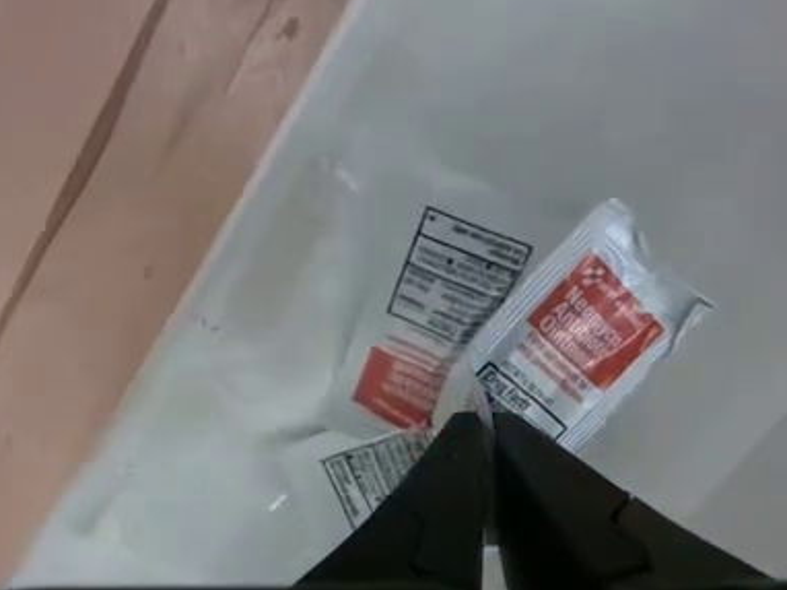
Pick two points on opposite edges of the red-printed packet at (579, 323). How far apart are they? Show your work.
Real span ≈ 3.3 cm
Edges: (528, 275), (638, 380)
Span in the image = √((638 - 528)² + (380 - 275)²) = 152 px
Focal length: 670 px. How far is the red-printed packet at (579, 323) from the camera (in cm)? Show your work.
Distance = focal length · real span / span in the image = 670 · 3.3 / 152 = 14.5 cm
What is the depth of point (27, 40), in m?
0.126
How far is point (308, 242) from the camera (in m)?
0.139
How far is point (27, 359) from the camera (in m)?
0.146
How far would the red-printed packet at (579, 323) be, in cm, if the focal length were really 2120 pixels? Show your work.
Distance = focal length · real span / span in the image = 2120 · 3.3 / 152 = 46.0 cm
